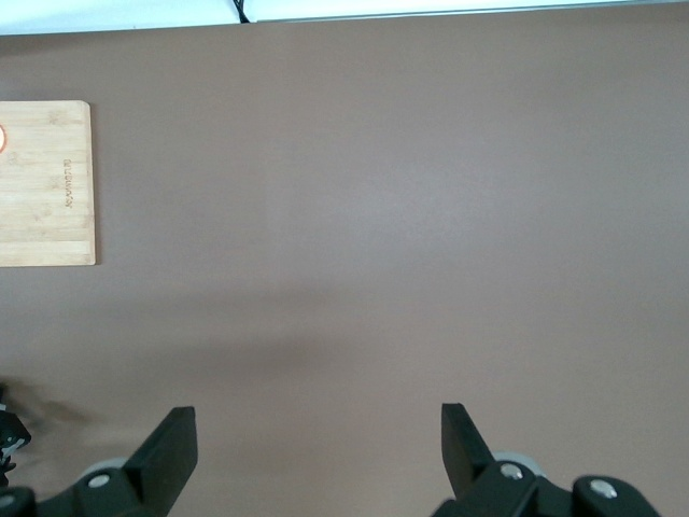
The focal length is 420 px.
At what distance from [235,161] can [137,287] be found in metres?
0.24

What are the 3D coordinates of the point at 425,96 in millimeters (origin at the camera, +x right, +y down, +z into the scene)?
(115, -241, 610)

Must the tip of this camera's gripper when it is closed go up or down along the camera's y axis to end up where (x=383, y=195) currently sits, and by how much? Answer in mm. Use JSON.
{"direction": "up", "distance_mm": 155}

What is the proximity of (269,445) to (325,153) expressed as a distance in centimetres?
44.8

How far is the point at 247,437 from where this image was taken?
0.63 meters

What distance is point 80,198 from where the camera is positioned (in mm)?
607

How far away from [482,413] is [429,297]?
0.20 meters

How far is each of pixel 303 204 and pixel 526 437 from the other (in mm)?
490

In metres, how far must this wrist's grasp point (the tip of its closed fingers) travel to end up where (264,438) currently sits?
0.53

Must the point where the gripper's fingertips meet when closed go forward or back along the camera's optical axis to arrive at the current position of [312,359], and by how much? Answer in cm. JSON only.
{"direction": "forward", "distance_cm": 46.3}

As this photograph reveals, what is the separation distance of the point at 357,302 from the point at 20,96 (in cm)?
58.4

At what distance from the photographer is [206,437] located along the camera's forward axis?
2.074 ft

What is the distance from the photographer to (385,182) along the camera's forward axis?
615mm

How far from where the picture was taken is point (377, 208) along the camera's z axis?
2.024ft

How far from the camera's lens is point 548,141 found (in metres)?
0.61

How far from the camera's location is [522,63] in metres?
0.61

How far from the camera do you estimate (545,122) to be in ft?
2.00

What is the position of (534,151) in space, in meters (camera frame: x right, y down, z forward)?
(0.277, -0.161, 0.612)

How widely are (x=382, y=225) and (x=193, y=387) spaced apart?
37.6 cm

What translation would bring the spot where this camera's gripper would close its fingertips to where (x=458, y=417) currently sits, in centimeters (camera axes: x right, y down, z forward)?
(4.7, -0.9, -2.9)

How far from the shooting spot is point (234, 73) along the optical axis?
0.61m

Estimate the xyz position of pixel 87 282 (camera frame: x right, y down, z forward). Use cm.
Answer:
(-39.1, 3.4, 62.3)
